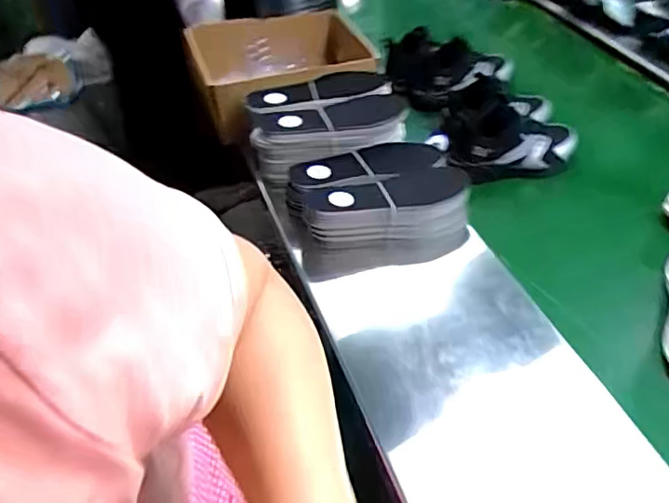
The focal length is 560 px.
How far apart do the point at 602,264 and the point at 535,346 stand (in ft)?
0.78

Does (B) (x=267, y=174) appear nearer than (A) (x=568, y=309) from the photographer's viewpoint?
No

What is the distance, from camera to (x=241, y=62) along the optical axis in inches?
36.03

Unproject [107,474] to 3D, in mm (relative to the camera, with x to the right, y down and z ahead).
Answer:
(-65, 65, 169)

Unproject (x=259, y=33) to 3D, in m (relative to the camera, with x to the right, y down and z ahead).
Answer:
(-0.117, -0.352, 0.939)

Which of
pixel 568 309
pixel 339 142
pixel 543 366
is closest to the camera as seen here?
pixel 543 366

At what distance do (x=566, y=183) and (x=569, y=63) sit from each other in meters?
0.54

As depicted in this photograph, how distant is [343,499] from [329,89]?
2.202 feet

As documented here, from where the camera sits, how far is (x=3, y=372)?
137 millimetres

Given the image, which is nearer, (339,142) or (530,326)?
(530,326)

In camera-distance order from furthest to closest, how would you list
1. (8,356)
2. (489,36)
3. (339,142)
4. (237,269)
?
(489,36) → (339,142) → (237,269) → (8,356)

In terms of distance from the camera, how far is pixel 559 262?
2.440 ft

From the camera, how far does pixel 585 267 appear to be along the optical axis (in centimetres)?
73.8

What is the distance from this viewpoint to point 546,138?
2.681 feet

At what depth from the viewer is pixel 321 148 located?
763 mm

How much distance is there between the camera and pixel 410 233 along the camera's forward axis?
27.46 inches

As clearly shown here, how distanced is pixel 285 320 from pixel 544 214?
600 mm

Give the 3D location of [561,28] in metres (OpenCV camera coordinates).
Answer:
(0.513, -0.500, 1.218)

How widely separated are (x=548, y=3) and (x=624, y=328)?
879 mm

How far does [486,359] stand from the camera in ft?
1.91

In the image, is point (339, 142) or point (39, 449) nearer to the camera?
point (39, 449)

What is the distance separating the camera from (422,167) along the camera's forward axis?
740 mm

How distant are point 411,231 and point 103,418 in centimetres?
56.2
